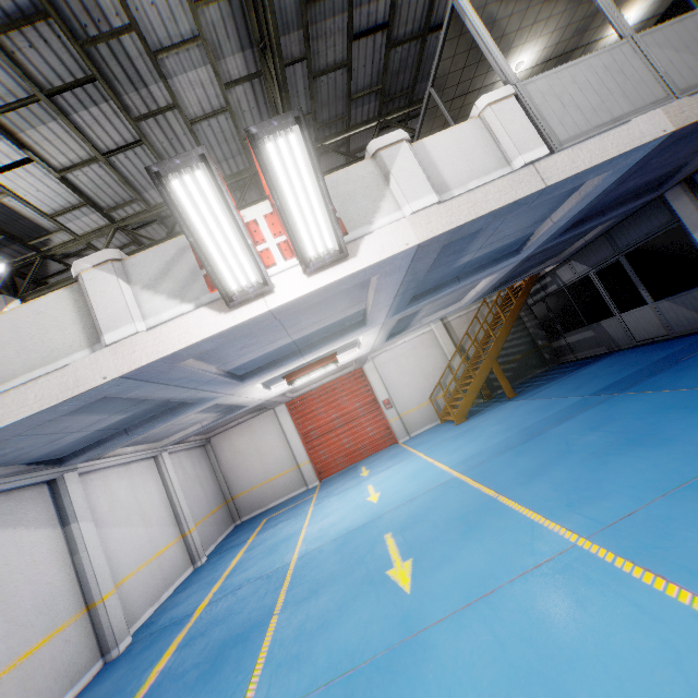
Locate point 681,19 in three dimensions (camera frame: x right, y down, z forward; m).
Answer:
(4.98, -4.95, 5.23)

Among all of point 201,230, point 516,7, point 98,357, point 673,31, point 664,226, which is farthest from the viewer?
point 664,226

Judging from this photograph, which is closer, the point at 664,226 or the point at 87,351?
the point at 87,351

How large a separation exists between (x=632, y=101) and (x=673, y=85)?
703 millimetres

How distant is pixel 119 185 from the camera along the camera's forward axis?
8.09m

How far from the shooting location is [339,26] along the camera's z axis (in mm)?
6984

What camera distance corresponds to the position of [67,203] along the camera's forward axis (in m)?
7.90

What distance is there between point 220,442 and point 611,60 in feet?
53.5

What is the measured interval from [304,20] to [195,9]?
198cm

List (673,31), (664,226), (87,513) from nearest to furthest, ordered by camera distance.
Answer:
(673,31) → (87,513) → (664,226)

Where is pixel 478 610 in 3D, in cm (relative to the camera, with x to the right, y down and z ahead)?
(126, 256, 342)

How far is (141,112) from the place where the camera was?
6.81 m

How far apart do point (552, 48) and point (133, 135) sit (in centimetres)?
881

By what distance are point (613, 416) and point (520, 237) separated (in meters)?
3.98

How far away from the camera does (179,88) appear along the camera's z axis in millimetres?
6719

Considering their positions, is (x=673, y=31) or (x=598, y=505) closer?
(x=598, y=505)

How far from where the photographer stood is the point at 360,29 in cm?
723

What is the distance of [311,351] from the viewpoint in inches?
307

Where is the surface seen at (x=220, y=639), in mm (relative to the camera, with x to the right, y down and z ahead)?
(-1961, 4447, 5340)

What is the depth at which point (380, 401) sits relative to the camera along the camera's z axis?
15703 mm

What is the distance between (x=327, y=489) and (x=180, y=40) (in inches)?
503

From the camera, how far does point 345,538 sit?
7.08 metres
